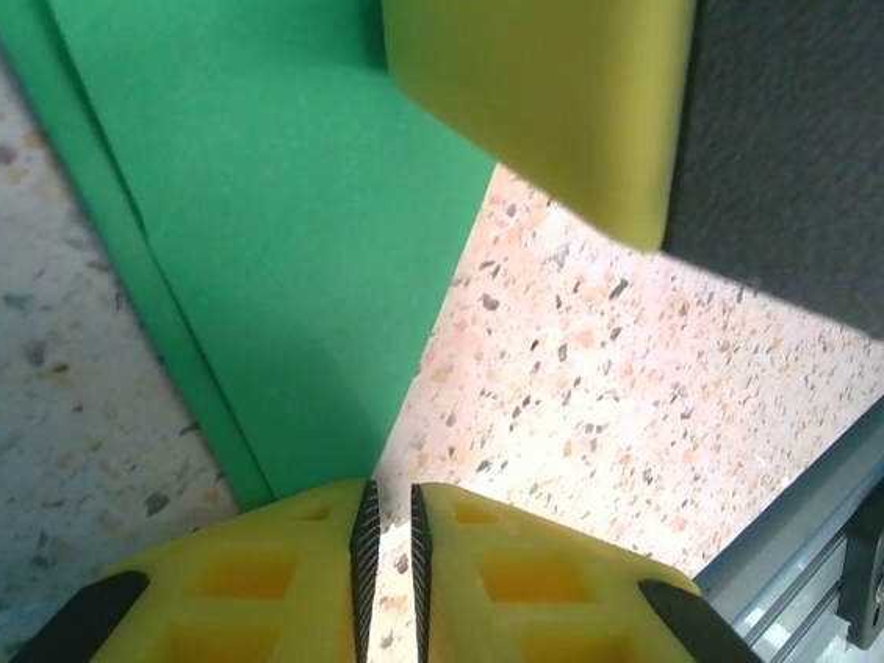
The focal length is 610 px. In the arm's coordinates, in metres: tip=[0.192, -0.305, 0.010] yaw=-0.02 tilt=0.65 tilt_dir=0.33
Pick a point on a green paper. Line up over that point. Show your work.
Green paper: pixel (280, 205)
Spot straight below the gripper: (380, 500)
Error right in the picture ≈ -0.015 m
Error up in the picture ≈ 0.048 m
Picture right, in the arm's axes = (cos(yaw), sin(yaw)) = (cos(-0.02), sin(-0.02)) = (1.000, -0.020)
Picture up, in the arm's axes = (-sin(yaw), cos(yaw)) = (0.020, 1.000)
Move = error right × picture right + error up × picture up = -0.015 × (1.000, -0.020) + 0.048 × (0.020, 1.000) = (-0.014, 0.048) m
Goal = tip + move = (0.192, -0.305) + (-0.014, 0.048) = (0.178, -0.257) m
Distance to move = √((-0.014)² + 0.048²) = 0.050 m
Lined up to begin with (within 0.02 m)? 0.050 ≥ 0.02, so no
